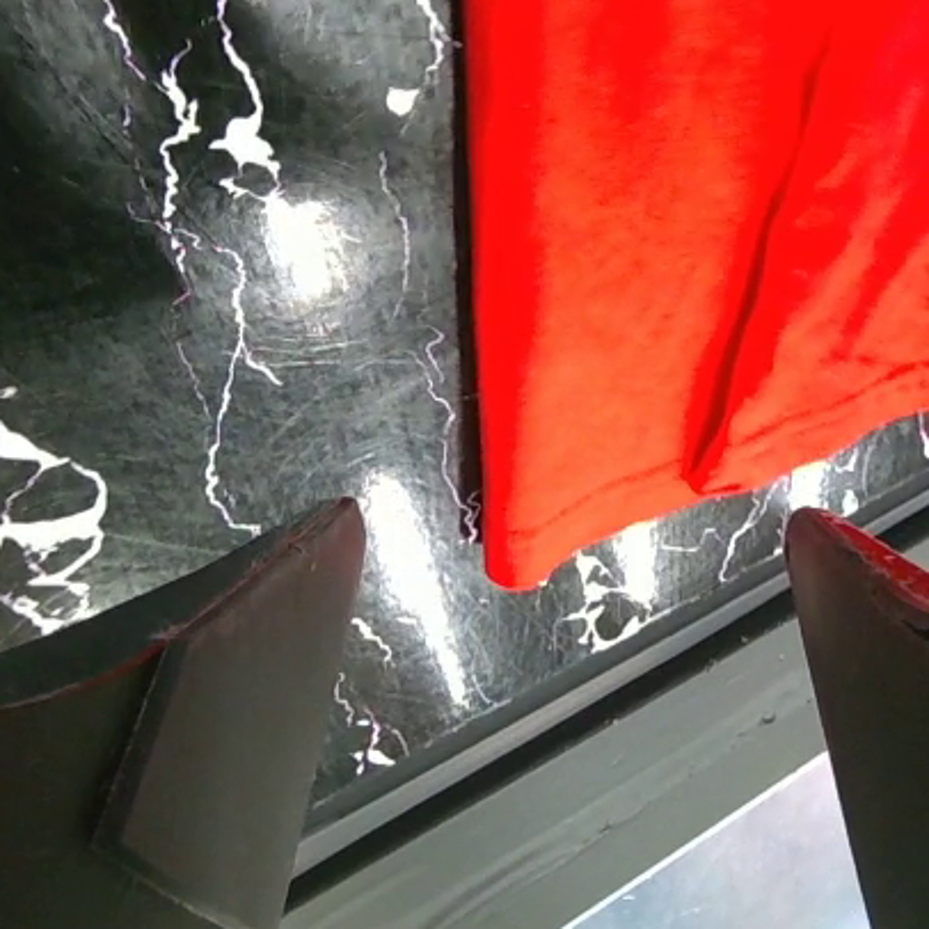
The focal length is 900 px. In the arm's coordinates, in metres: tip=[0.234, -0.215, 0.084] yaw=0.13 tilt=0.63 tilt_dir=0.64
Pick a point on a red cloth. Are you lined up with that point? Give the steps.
Red cloth: pixel (781, 83)
Spot straight below the gripper: (399, 337)
Gap right in the picture: about 0.097 m
Gap up in the picture: about 0.047 m
Picture right, in the arm's axes = (cos(yaw), sin(yaw)) = (cos(0.13), sin(0.13)) = (0.992, 0.130)
Picture up, in the arm's axes = (-sin(yaw), cos(yaw)) = (-0.130, 0.992)
Move = gap right * picture right + gap up * picture up = 0.097 * (0.992, 0.130) + 0.047 * (-0.130, 0.992) = (0.090, 0.059) m
Target = tip + move = (0.234, -0.215) + (0.090, 0.059) = (0.324, -0.156) m
Distance to move = sqrt(0.090^2 + 0.059^2) = 0.108 m
Lined up (within 0.02 m)? 0.108 >= 0.02, so no
